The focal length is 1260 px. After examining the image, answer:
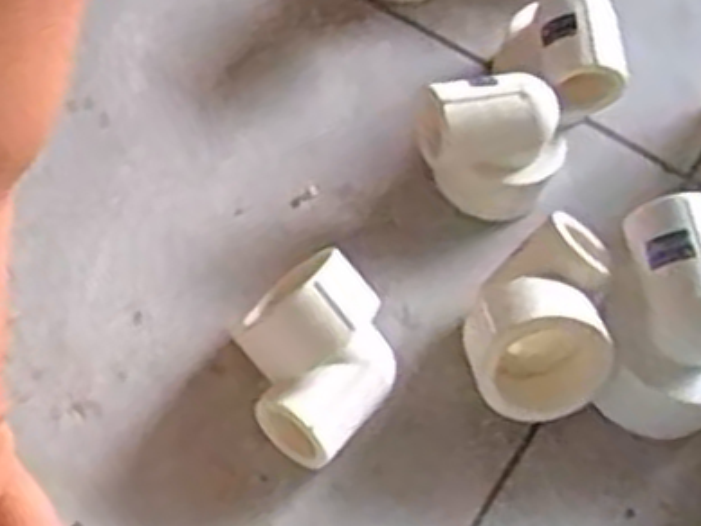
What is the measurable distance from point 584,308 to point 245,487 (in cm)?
14.5

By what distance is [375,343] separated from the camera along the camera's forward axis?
481 mm

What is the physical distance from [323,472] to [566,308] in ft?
0.366

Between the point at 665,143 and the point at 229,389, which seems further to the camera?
the point at 665,143

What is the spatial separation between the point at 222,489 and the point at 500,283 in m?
0.133

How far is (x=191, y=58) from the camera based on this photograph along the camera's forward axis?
0.573m

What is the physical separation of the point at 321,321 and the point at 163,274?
3.47 inches

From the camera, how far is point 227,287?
520 mm

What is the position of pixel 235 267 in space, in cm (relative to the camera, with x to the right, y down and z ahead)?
(-4.8, 0.2, 52.7)

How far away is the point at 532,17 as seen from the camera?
1.863 ft

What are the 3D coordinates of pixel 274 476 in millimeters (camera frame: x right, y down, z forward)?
(-29, 82, 482)

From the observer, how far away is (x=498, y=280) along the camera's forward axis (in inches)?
19.57

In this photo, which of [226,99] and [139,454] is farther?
[226,99]

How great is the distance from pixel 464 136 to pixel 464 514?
158 mm

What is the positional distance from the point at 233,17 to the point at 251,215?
0.107 m

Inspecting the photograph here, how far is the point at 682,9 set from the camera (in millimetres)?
651

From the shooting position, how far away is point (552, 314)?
19.34 inches

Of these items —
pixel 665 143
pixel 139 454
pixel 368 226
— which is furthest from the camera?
pixel 665 143

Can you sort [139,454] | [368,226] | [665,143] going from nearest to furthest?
[139,454], [368,226], [665,143]

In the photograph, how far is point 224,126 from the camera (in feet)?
1.840

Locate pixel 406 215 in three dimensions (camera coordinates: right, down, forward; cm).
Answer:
(2.4, -2.0, 54.9)

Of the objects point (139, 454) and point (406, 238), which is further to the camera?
point (406, 238)

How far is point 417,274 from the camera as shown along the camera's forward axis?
53.5 cm
